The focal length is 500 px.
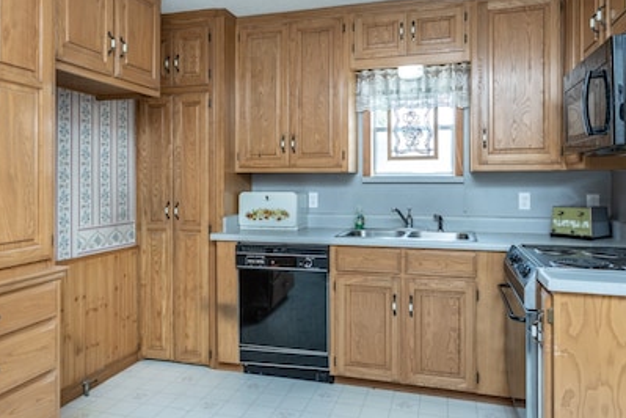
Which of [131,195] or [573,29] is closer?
[573,29]

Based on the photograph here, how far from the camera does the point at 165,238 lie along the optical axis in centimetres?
336

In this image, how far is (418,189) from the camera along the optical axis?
135 inches

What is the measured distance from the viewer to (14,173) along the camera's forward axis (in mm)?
1793

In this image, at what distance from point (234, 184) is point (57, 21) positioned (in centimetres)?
166

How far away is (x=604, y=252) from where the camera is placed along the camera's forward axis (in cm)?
249

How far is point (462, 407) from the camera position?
287 cm

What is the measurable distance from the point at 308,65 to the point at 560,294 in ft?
6.89

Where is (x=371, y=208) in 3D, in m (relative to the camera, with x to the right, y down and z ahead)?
(0.40, -0.02, 3.51)

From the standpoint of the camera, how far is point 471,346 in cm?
291

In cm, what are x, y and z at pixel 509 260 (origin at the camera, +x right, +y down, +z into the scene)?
(99, 25, 261)

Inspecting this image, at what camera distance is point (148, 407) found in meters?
2.78

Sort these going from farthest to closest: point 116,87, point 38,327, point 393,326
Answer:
point 393,326, point 116,87, point 38,327

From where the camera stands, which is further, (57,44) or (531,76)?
(531,76)

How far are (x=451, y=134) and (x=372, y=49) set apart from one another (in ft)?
2.61

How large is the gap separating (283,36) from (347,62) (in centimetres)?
48

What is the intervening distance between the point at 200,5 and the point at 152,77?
2.19ft

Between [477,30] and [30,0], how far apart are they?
241 cm

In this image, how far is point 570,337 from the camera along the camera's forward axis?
1822 millimetres

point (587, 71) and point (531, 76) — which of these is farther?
point (531, 76)

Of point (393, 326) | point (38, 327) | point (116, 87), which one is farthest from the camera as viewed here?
point (393, 326)

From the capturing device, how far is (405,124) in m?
3.46

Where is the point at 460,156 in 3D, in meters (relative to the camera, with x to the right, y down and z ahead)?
(0.97, -0.36, 3.34)
